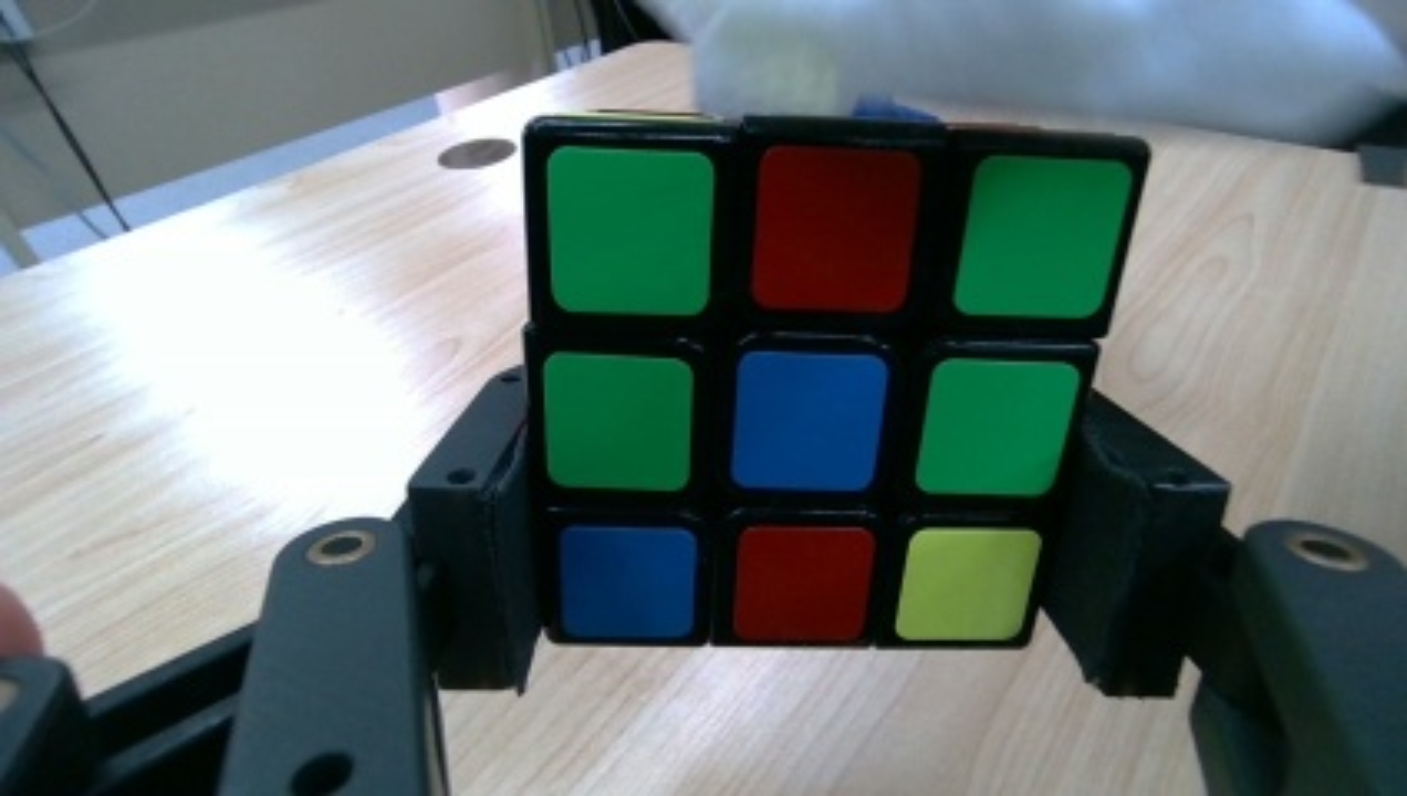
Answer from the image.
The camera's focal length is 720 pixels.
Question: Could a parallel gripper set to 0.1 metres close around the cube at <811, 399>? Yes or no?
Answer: yes

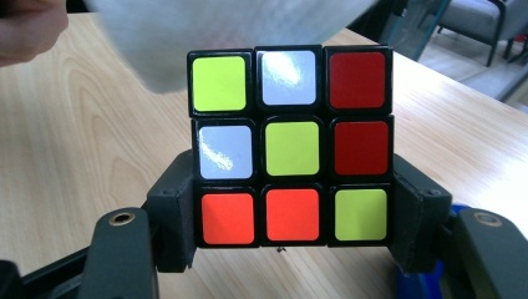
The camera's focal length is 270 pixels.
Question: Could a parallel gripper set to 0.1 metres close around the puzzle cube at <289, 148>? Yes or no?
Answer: yes

